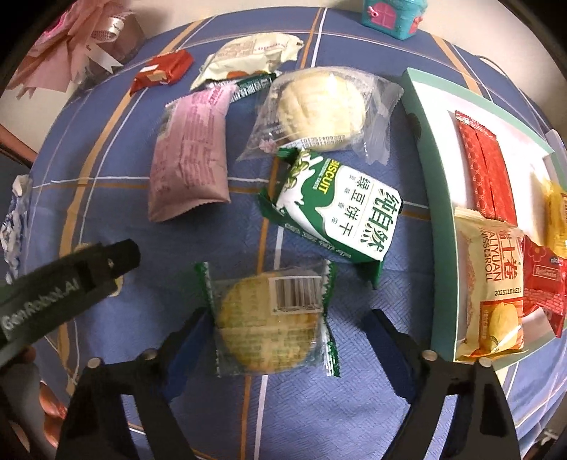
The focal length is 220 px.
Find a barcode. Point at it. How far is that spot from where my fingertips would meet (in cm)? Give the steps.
Where the fingertips would meet: at (289, 308), depth ≈ 12.9 cm
Barcode: at (292, 294), depth ≈ 10.2 cm
Ahead = object depth - fingertip depth = 10.2 - 12.9 = -2.7 cm
Right of the fingertips ≈ 0.1 cm
Down from the fingertips ≈ -1.5 cm
Distance = √(ahead² + right² + down²) = √((-2.7)² + 0.1² + (-1.5)²) = 3.1 cm
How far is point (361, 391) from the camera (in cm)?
10.6
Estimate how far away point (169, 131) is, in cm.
10.8
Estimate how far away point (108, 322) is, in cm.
12.4
